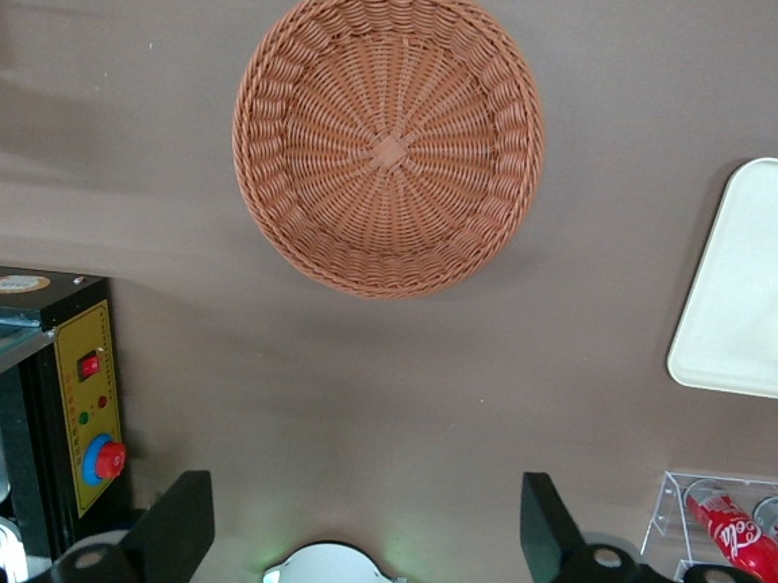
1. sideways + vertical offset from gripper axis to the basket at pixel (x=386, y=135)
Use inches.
left 0.4; up 6.6
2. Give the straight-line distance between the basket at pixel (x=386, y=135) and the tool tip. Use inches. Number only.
17.0
